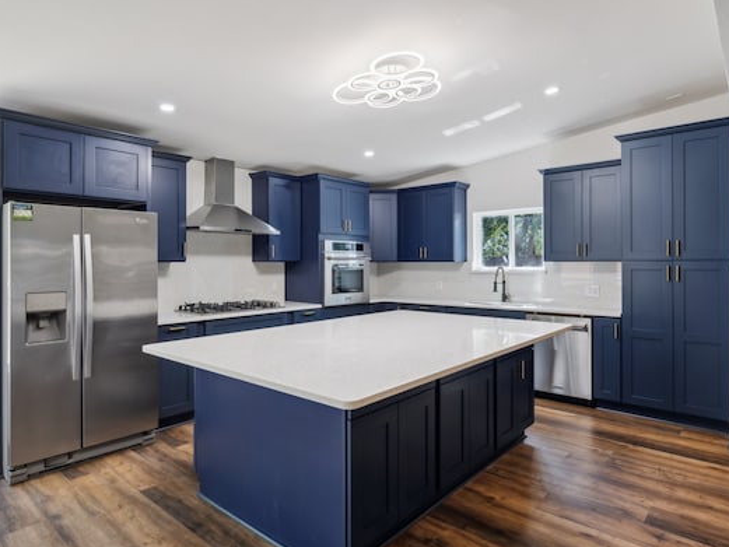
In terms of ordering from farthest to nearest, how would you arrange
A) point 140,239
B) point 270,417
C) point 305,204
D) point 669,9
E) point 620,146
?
point 305,204, point 620,146, point 140,239, point 669,9, point 270,417

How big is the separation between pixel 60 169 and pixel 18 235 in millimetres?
544

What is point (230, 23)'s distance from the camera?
2.34 metres

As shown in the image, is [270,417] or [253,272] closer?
[270,417]

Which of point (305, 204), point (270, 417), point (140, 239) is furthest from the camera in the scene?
point (305, 204)

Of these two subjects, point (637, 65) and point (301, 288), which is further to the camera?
point (301, 288)

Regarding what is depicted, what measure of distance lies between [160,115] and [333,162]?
2.17 meters

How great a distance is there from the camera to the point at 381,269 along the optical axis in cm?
670

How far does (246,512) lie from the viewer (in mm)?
2352

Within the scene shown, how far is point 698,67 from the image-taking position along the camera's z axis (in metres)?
3.47

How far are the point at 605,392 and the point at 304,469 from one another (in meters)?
3.28

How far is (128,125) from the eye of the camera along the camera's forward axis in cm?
352

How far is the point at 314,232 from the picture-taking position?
5.23m

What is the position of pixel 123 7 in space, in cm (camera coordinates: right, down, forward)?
(-111, -122, 211)

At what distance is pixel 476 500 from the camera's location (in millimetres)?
2646

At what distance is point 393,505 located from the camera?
2.16 metres

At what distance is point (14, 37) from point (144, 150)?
4.38 ft

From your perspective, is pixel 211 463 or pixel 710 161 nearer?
pixel 211 463

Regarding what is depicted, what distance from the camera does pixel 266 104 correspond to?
136 inches

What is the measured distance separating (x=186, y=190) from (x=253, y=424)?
2929 millimetres

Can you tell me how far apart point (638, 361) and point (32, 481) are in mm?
4587

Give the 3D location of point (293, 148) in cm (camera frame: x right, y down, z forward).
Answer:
(-70, -122, 457)

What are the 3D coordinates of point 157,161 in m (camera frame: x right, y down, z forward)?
(-1.80, -0.97, 4.01)
